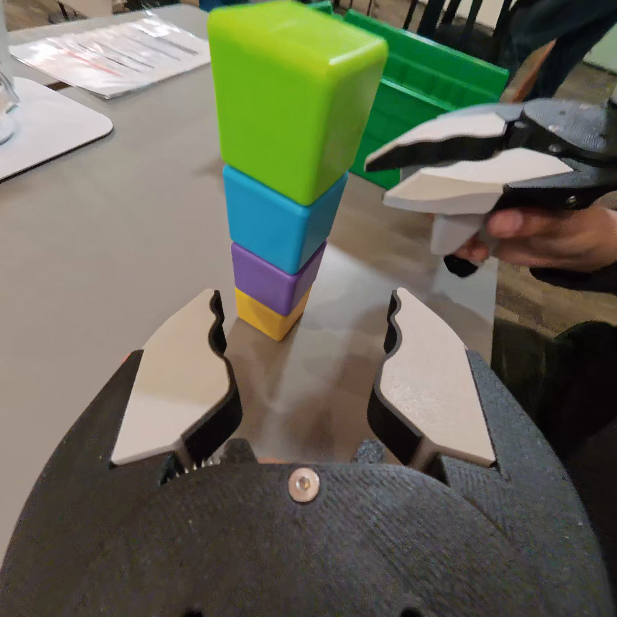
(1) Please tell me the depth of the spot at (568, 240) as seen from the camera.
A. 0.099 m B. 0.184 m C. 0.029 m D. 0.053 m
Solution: B
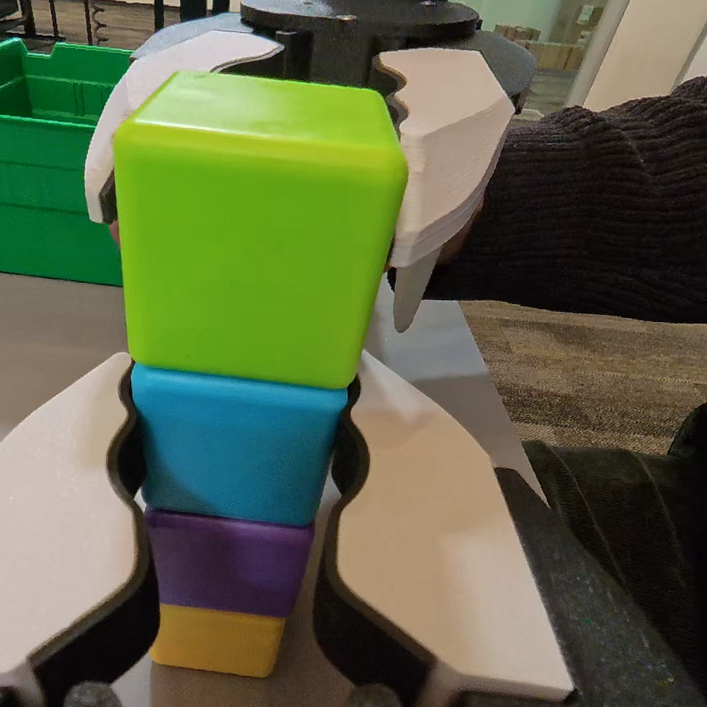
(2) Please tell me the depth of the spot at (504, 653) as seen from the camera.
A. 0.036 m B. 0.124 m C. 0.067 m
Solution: C
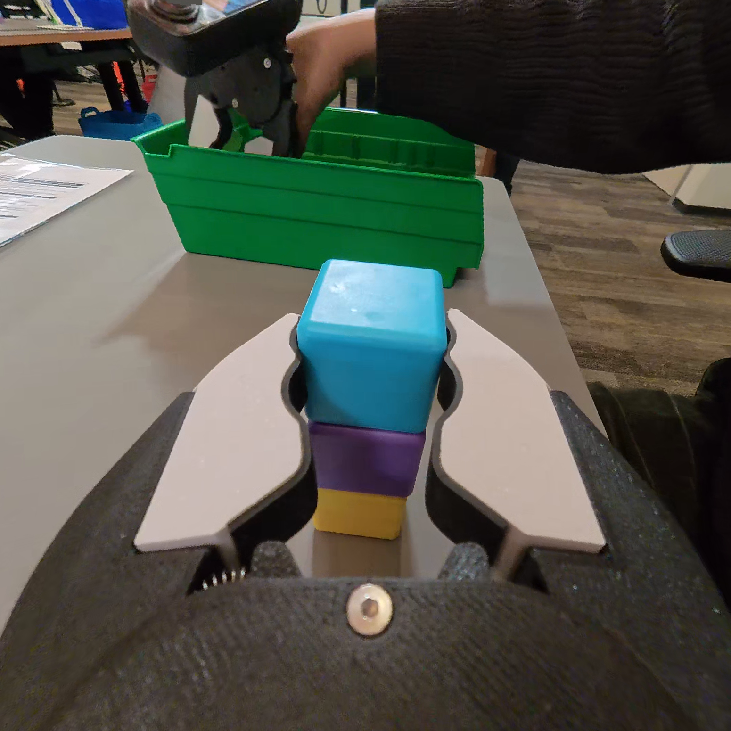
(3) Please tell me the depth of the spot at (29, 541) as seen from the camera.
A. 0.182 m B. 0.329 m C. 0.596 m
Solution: A
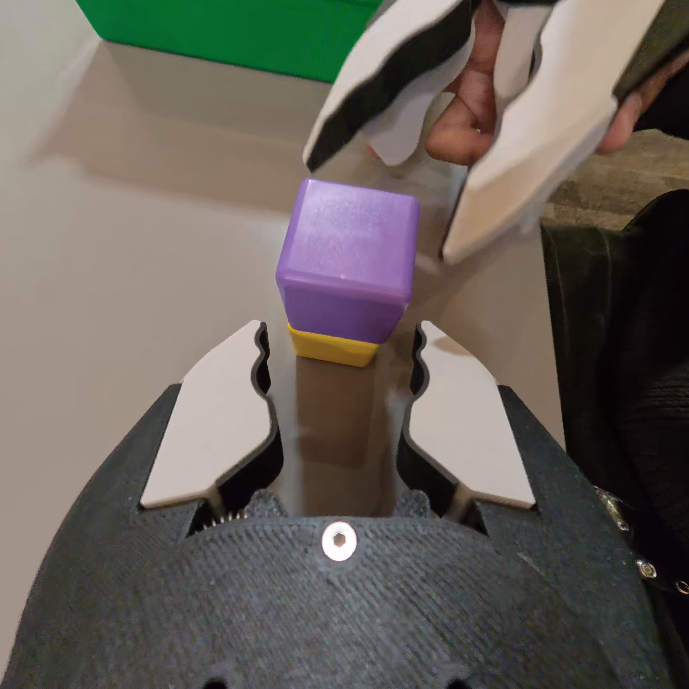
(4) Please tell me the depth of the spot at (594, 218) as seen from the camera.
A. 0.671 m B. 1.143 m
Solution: B
